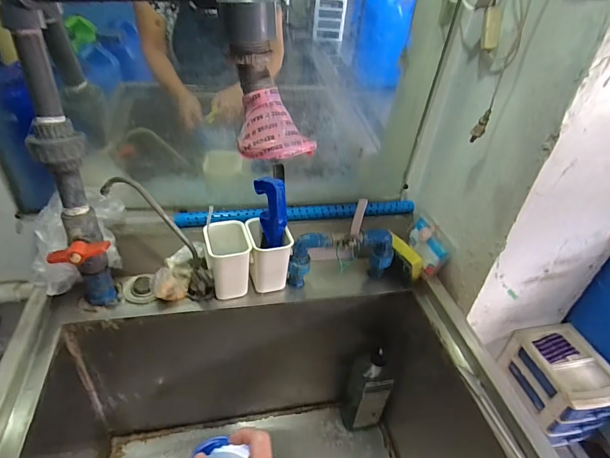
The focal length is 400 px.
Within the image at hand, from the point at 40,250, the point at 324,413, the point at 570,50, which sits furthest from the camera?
the point at 324,413

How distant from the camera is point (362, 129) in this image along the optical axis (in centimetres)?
73.3

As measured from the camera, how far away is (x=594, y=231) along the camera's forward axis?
67.0 centimetres

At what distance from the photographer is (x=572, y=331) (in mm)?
827

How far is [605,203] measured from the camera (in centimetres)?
63.2

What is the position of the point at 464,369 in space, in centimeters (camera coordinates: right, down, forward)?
(26.0, 22.9, 64.8)

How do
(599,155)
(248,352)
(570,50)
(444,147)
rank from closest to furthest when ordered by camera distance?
1. (570,50)
2. (599,155)
3. (444,147)
4. (248,352)

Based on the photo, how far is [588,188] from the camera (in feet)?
1.97

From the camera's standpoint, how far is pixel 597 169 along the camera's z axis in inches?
22.66

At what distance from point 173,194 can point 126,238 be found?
11.7cm

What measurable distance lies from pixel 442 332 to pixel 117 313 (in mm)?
570

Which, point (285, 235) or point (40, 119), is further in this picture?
point (285, 235)

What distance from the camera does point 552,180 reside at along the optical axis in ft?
1.84

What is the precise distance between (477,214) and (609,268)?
0.32m

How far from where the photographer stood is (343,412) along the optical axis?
97.5 cm

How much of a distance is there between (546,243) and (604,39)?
323 millimetres

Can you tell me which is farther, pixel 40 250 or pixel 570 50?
pixel 40 250

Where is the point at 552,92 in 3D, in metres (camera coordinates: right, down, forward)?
(0.321, -0.178, 0.516)

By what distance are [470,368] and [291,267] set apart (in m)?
0.34

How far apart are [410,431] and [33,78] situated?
3.242 ft

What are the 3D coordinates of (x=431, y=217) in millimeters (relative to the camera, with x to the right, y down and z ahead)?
(259, -23, 811)

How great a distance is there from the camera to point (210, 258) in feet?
2.17

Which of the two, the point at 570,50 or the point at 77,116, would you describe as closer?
the point at 570,50
